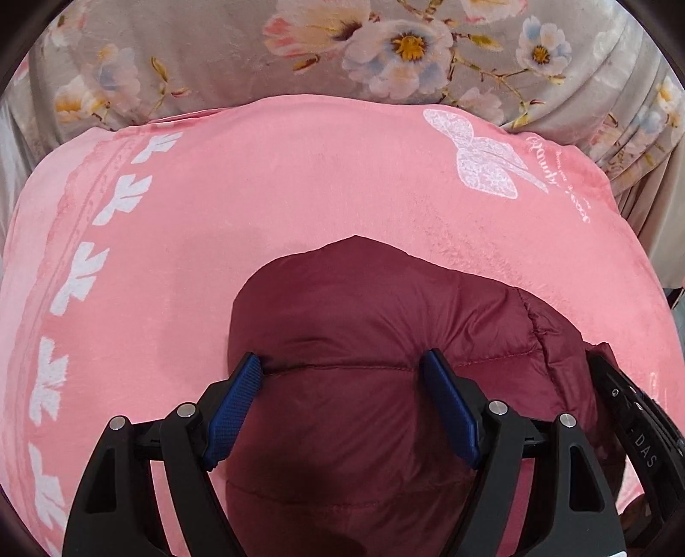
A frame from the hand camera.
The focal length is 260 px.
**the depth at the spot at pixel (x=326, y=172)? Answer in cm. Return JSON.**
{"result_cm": 31.6}

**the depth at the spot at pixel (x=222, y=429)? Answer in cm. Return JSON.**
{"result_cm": 6.9}

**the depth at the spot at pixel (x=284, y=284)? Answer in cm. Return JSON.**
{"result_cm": 12.8}

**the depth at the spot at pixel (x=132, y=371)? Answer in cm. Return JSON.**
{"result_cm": 16.9}

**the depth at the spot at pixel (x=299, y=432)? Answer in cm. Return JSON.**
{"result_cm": 9.1}

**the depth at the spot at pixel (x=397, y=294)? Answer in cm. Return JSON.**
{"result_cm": 12.0}

